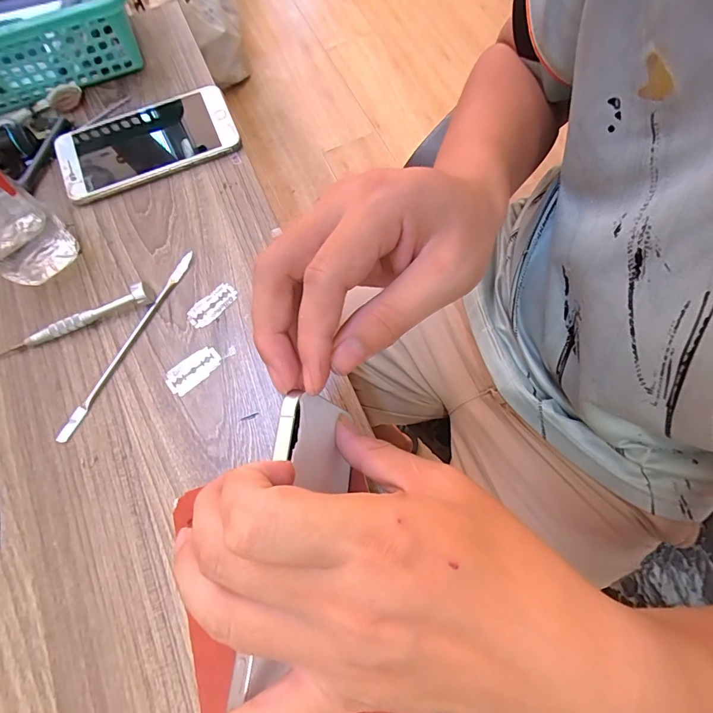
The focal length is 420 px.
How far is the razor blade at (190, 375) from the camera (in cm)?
31.5
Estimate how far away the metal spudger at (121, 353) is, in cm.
32.1
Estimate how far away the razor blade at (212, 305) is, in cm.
33.1
